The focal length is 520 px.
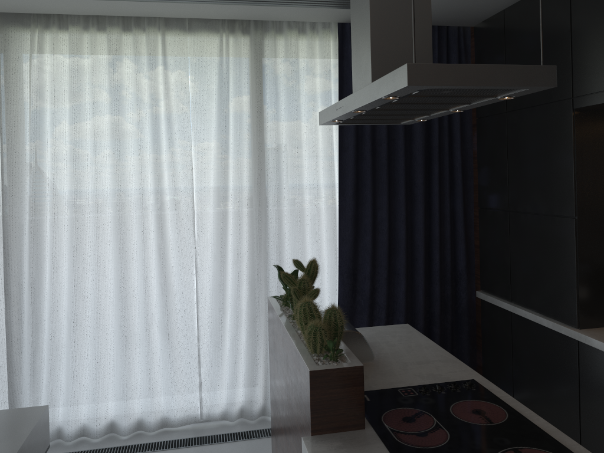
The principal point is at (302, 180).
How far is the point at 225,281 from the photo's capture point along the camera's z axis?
3.28m

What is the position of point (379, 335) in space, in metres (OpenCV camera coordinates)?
(0.39, 0.78, 2.61)

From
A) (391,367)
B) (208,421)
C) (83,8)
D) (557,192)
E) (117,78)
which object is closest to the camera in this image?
(391,367)

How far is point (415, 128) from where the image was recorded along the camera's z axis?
348 cm

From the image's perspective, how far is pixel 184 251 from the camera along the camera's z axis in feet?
10.7

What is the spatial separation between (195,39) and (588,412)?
3.00 meters

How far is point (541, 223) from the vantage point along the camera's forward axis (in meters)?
2.87

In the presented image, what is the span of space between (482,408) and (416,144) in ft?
6.52

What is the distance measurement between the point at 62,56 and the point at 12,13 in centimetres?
36

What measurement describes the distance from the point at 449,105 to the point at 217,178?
1829 millimetres

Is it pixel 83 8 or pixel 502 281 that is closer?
pixel 83 8

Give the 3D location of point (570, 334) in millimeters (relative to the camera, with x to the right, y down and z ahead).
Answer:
(1353, 776, 2624)

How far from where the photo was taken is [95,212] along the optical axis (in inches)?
124

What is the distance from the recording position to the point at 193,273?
3.27 m

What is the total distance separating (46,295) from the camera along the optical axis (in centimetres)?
314

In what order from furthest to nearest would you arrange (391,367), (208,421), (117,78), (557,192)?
(208,421) → (117,78) → (557,192) → (391,367)

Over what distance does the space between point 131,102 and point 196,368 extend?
1.71m

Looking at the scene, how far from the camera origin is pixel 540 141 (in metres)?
2.86

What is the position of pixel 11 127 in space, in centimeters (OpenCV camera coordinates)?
(-171, -31, 306)

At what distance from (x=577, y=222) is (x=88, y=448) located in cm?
300

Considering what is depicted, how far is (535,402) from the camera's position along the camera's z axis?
2.96 m

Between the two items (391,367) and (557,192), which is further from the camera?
(557,192)

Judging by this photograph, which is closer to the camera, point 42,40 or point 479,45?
point 42,40
